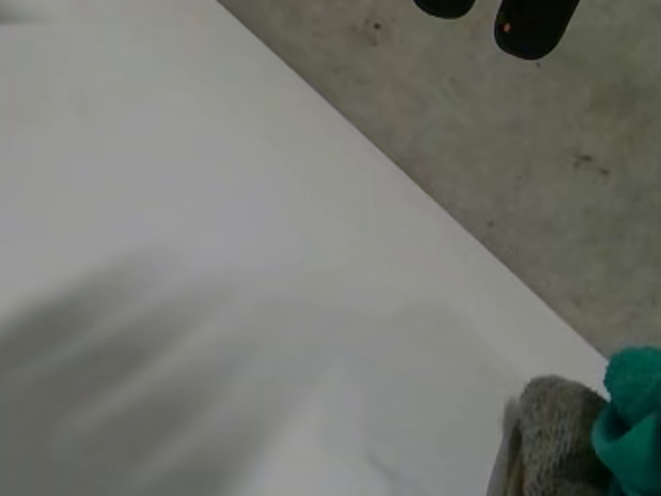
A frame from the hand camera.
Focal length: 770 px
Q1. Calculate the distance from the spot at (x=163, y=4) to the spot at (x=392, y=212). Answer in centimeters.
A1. Estimated: 24.0 centimetres.

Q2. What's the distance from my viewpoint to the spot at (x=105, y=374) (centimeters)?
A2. I'd say 25.2 centimetres.

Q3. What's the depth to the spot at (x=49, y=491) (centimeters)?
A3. About 20.6 centimetres.

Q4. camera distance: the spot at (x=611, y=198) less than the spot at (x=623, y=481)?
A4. No.

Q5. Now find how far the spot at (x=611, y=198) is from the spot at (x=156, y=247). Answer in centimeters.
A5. About 44.3 centimetres.

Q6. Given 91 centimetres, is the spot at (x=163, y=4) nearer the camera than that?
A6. Yes.

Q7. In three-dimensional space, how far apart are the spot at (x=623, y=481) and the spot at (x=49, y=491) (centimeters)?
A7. 19.9 centimetres

